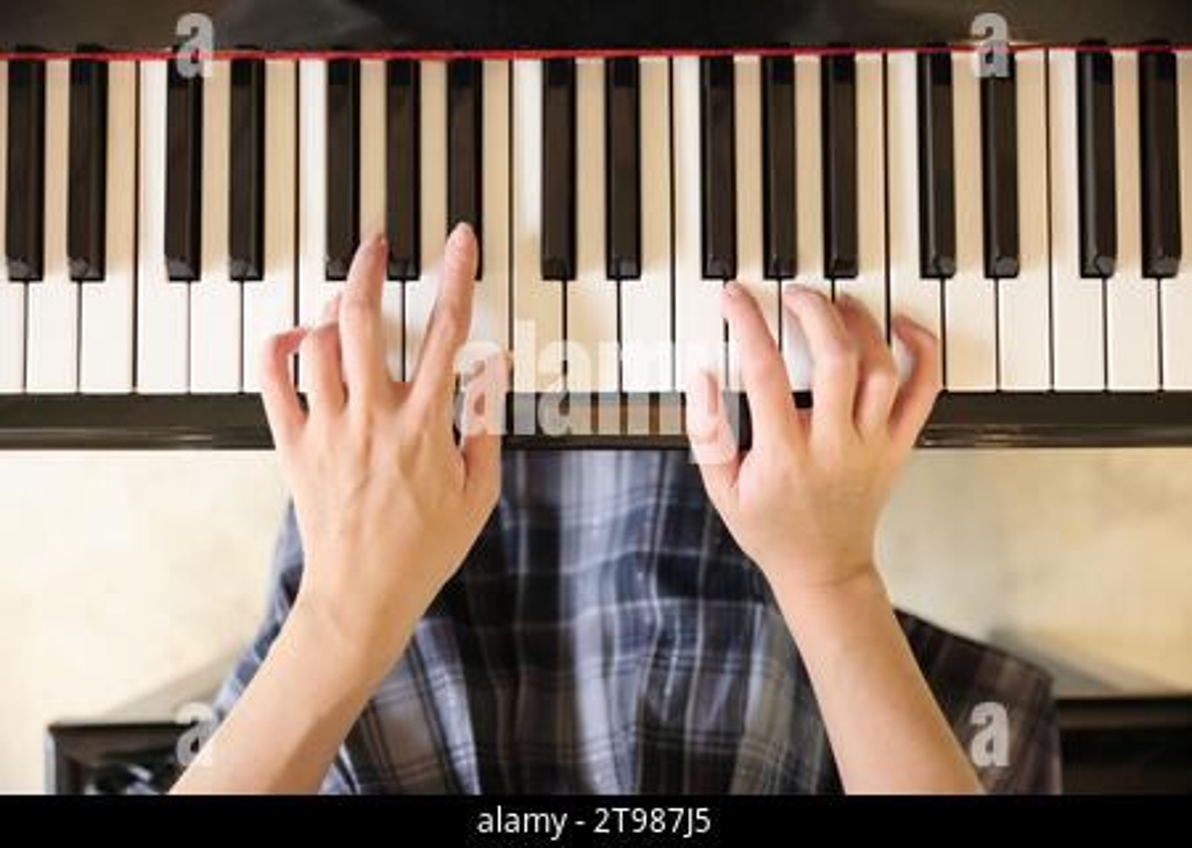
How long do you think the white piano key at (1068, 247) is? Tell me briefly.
The physical length of the white piano key at (1068, 247) comes to roughly 0.151 metres.
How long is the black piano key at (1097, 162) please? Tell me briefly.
Measured end to end, the black piano key at (1097, 162) is approximately 0.099 metres.
